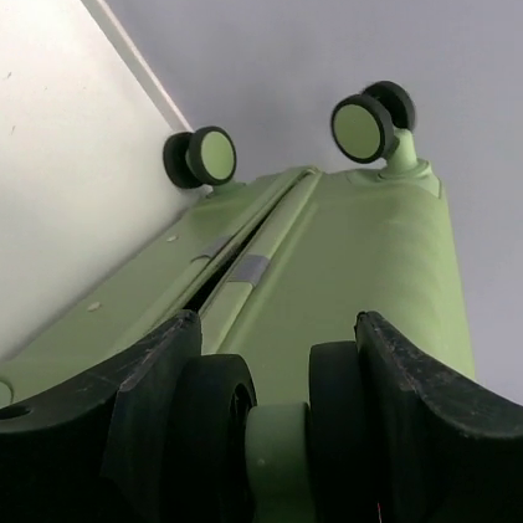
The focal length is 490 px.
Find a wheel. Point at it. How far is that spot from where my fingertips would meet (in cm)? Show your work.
Where the fingertips would meet: pixel (280, 319), depth ≈ 14.9 cm
Wheel: pixel (211, 440), depth ≈ 10.1 cm
Ahead = object depth - fingertip depth = 10.1 - 14.9 = -4.8 cm
Right of the fingertips ≈ -1.2 cm
Down from the fingertips ≈ 2.0 cm
Straight-line distance = sqrt(ahead^2 + right^2 + down^2) = sqrt((-4.8)^2 + (-1.2)^2 + 2.0^2) = 5.3 cm
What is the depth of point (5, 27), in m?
0.32
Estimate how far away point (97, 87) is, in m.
0.39
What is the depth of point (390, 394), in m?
0.09
